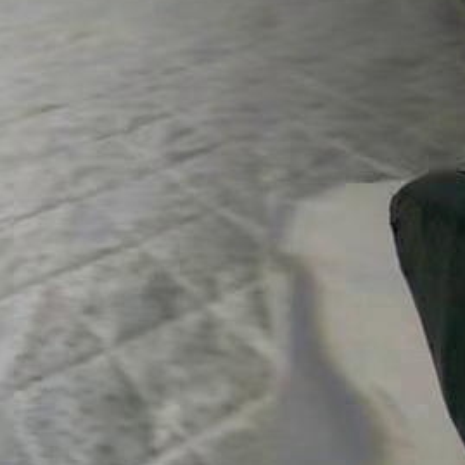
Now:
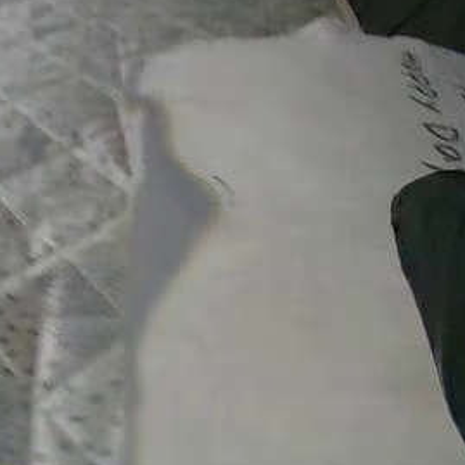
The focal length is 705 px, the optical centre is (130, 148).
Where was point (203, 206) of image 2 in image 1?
[366, 441]
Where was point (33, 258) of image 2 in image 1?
[156, 449]
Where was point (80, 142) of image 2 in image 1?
[216, 294]
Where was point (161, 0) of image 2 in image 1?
[313, 118]
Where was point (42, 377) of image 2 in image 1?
out of view
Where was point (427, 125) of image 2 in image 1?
out of view
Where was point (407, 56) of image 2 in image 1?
out of view
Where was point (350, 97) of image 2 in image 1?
out of view
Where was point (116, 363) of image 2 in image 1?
out of view
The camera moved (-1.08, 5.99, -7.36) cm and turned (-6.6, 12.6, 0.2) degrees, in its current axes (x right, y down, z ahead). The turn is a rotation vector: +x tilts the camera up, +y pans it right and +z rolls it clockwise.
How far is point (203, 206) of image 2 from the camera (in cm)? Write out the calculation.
Match in image 1: (366, 441)
Lens distortion: small
Corrected for the turn = (366, 441) rotated by (6.6, -12.6, -0.2) degrees = (198, 338)
Shift in y = 338 - 206 = 132 px
Pixels from centre = 338 - 148 = 190 px
Depth = (focal length · move down - pixels from centre · move ahead) / shift = (705 · 5.99 - 190 · (-7.36)) / 132 = (4222.95 - (-1398.4)) / 132 = 5621.35 / 132 = 42.6 cm
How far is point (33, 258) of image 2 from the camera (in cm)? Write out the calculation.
Match in image 1: (156, 449)
Lens distortion: small
Corrected for the turn = (156, 449) rotated by (6.6, -12.6, -0.2) degrees = (2, 361)
Shift in y = 361 - 258 = 103 px
Pixels from centre = 361 - 148 = 213 px
Depth = (focal length · move down - pixels from centre · move ahead) / shift = (705 · 5.99 - 213 · (-7.36)) / 103 = (4222.95 - (-1567.68)) / 103 = 5790.63 / 103 = 56.2 cm
